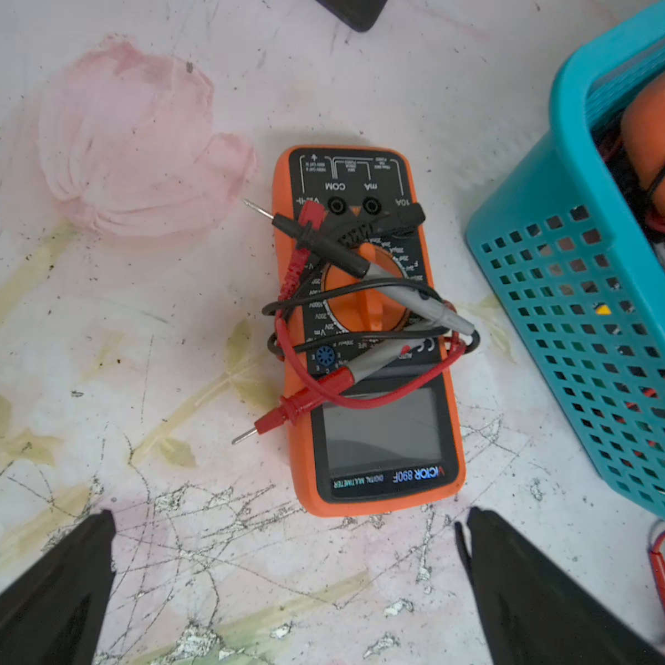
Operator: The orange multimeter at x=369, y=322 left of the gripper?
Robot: No.
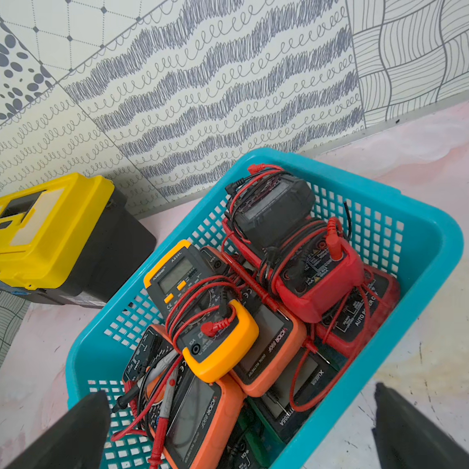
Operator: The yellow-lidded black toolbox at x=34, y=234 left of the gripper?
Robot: Yes.
